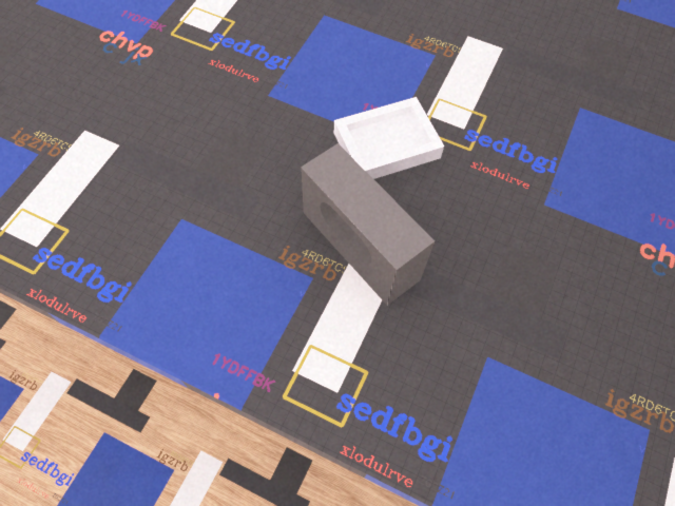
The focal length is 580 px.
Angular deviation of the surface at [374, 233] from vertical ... 90°
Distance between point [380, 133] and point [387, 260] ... 17 cm
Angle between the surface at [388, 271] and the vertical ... 0°
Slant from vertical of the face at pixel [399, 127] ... 90°
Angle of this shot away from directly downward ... 27°
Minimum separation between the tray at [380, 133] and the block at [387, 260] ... 2 cm
